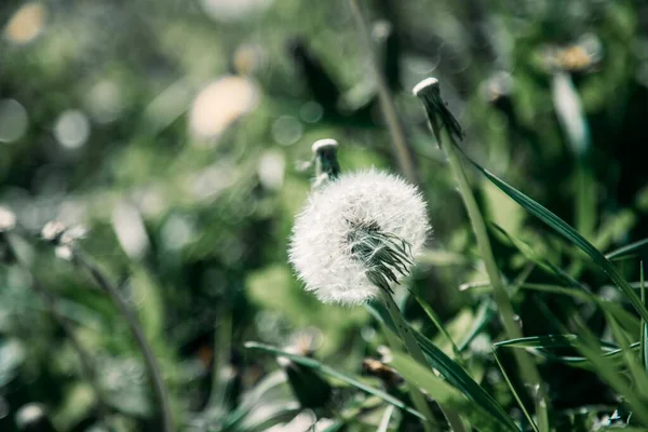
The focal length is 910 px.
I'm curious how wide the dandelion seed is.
about 39 millimetres
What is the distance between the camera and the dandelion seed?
about 239 millimetres
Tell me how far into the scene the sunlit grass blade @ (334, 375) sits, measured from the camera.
about 271 millimetres
